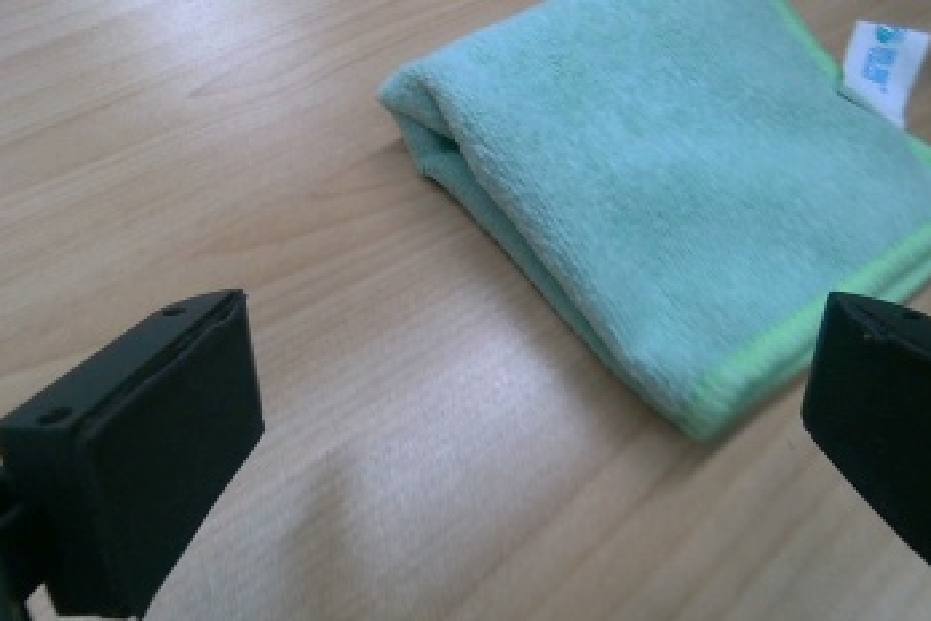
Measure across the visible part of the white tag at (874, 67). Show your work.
Actual size ~ 2.0 cm
Edge pixels: (847, 58), (913, 80)
Size in pixels = sqrt((913 - 847)**2 + (80 - 58)**2) = 70 px
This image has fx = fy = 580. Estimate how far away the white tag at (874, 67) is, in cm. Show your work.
Distance = focal length * actual size / size in pixels = 580 * 2.0 / 70 = 16.6 cm
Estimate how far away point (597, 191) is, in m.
0.139
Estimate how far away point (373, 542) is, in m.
0.121
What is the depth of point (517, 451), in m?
0.131
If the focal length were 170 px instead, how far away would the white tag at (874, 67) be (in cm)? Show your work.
Distance = focal length * actual size / size in pixels = 170 * 2.0 / 70 = 4.9 cm
